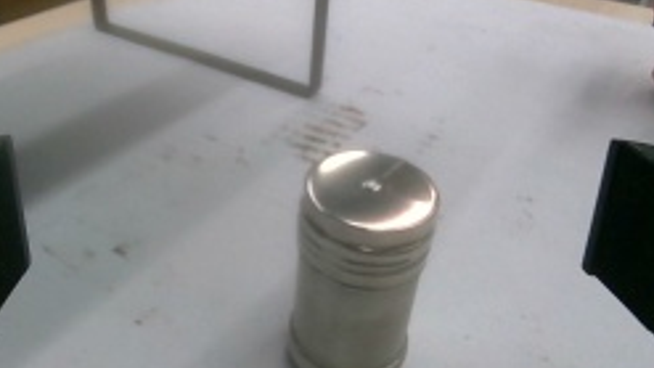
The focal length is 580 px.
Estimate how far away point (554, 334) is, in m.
0.223
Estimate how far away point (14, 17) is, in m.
2.256
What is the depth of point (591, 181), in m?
0.310
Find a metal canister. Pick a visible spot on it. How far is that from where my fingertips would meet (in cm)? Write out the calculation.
Where the fingertips would meet: pixel (296, 174), depth ≈ 11.4 cm
Metal canister: pixel (369, 202), depth ≈ 16.8 cm
Ahead = object depth - fingertip depth = 16.8 - 11.4 = 5.4 cm
Right of the fingertips ≈ 2.6 cm
Down from the fingertips ≈ 1.2 cm
Straight-line distance = √(ahead² + right² + down²) = √(5.4² + 2.6² + 1.2²) = 6.1 cm
